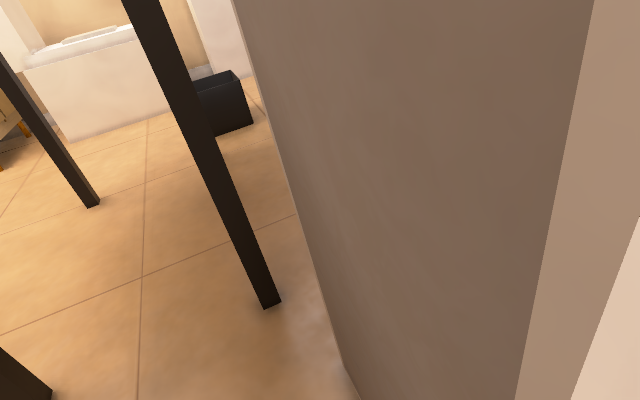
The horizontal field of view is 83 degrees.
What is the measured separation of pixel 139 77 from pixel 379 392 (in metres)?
2.209

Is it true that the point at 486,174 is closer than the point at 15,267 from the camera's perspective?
Yes

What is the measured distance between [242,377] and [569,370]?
0.698 meters

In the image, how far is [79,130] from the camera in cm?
208.8

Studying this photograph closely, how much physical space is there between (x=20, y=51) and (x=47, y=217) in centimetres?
106.3

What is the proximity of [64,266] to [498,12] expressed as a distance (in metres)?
1.344

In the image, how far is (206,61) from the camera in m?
2.713

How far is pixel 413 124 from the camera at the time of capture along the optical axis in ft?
0.381

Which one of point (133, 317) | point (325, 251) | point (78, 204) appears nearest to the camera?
point (325, 251)

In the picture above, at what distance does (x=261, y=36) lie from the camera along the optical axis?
0.267m

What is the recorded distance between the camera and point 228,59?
7.907 feet

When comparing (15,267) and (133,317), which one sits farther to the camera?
(15,267)

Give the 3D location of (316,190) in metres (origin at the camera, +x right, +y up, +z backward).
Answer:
(-0.003, 0.008, -0.294)

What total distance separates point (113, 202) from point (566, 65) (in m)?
1.569

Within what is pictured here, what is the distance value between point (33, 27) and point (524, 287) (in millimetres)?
2786

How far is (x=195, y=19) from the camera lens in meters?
2.391

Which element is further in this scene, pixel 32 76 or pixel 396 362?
pixel 32 76

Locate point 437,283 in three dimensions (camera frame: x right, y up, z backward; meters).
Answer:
(0.047, -0.033, -0.145)

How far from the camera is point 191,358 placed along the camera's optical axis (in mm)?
746

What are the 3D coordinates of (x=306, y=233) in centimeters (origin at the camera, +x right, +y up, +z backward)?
(-1.7, -4.1, -44.6)

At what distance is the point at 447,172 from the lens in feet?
0.356

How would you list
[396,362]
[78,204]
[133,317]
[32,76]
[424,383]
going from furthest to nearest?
[32,76], [78,204], [133,317], [396,362], [424,383]

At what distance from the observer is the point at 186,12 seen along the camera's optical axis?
2.520 meters
